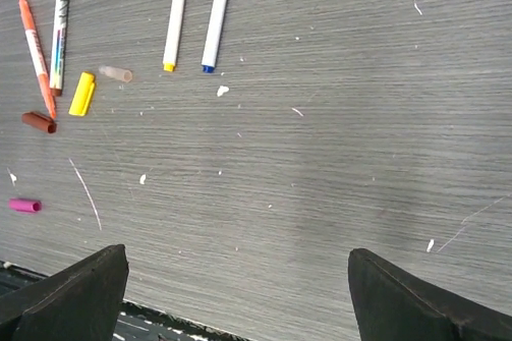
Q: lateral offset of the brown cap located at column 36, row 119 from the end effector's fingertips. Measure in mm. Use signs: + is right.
-206
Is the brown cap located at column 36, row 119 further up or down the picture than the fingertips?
Up.
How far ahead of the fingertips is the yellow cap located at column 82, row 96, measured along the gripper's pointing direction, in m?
0.234
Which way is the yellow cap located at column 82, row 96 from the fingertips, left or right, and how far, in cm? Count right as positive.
-14.5
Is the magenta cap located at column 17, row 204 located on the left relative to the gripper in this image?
Yes.
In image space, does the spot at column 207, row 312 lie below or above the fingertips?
Below.
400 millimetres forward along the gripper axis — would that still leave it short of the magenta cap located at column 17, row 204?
No.
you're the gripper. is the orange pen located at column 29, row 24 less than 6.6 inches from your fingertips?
No.
